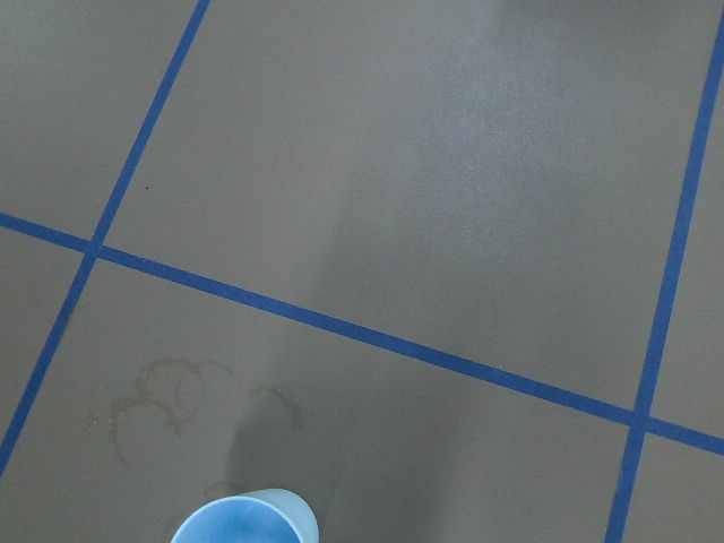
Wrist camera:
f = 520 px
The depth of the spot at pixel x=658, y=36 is 15 inches.
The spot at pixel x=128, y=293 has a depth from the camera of 15 inches.
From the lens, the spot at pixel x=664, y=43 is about 15 inches away.
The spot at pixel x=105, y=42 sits 17 inches from the camera.
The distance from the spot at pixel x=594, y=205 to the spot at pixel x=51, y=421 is 16 inches.
